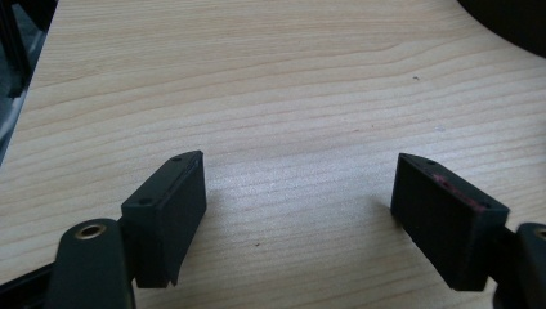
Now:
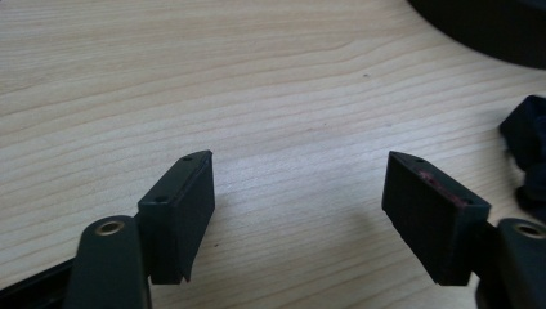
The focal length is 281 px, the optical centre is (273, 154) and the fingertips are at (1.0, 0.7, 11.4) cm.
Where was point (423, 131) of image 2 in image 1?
[480, 138]
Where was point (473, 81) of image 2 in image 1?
[537, 87]
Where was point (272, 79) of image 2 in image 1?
[317, 78]
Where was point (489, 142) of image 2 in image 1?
out of view
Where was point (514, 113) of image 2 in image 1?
out of view
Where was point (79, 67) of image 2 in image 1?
[127, 60]
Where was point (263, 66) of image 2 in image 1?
[307, 65]
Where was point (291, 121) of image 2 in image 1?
[337, 121]
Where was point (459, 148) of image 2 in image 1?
[523, 158]
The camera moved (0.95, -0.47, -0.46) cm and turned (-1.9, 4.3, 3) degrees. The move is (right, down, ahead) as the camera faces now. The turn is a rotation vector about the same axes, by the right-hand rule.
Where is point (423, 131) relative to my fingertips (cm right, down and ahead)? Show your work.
Match in image 1: (480, 138)
Lens distortion: small
With the camera's turn undone = (480, 138) rotated by (1.9, -4.3, -3) degrees = (448, 120)
Parallax in x = 448 − 423 = 25 px
Pixels from centre = 448 − 273 = 175 px
Depth = (focal length × move right − pixels from centre × move ahead) ÷ parallax = (281 × 0.95 − 175 × (-0.46)) ÷ 25 = (266.95 − (-80.5)) ÷ 25 = 347.45 ÷ 25 = 13.9 cm
Right of the camera = (x − centre x) × depth ÷ focal length = (423 − 273) × 13.9 ÷ 281 = 7.4 cm
Down from the camera = (y − centre y) × depth ÷ focal length = (131 − 154) × 13.9 ÷ 281 = -1.1 cm
Offset = (right, down, depth) − fingertips = (7.4, -1.1, 13.9) − (1.0, 0.7, 11.4) = (6.4, -1.8, 2.5) cm
Between the fingers? no
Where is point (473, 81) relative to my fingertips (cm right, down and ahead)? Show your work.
Match in image 1: (537, 87)
Lens distortion: small
With the camera's turn undone = (537, 87) rotated by (1.9, -4.3, -3) degrees = (498, 69)
Parallax in x = 498 − 473 = 25 px
Pixels from centre = 498 − 273 = 225 px
Depth = (focal length × move right − pixels from centre × move ahead) ÷ parallax = (281 × 0.95 − 225 × (-0.46)) ÷ 25 = (266.95 − (-103.5)) ÷ 25 = 370.45 ÷ 25 = 14.8 cm
Right of the camera ≈ 10.7 cm
Down from the camera ≈ -3.9 cm
Offset = (right, down, depth) − fingertips = (10.7, -3.9, 14.8) − (1.0, 0.7, 11.4) = (9.7, -4.6, 3.4) cm
Between the fingers? no
